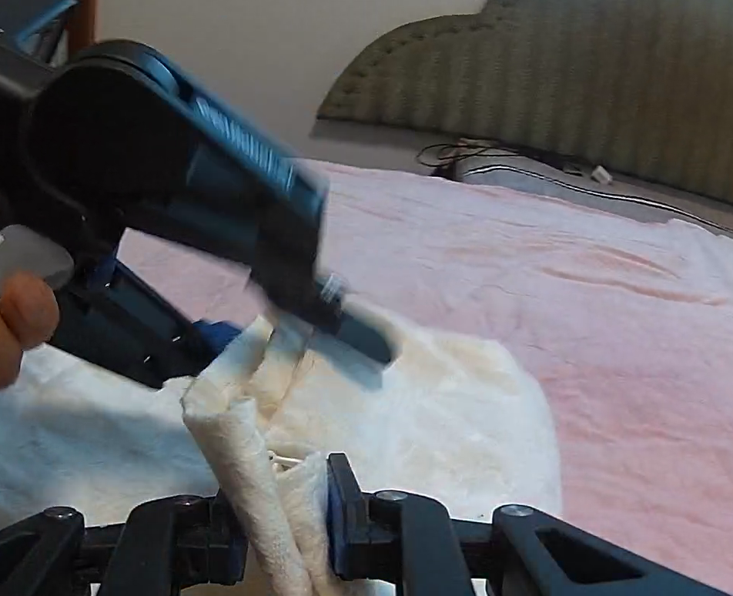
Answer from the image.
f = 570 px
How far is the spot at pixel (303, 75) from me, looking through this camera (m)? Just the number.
1.491
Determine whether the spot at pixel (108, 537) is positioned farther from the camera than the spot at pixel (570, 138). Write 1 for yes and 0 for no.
0
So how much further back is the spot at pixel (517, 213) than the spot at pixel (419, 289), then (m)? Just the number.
0.242
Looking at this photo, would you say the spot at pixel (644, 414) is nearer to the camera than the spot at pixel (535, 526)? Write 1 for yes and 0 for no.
0
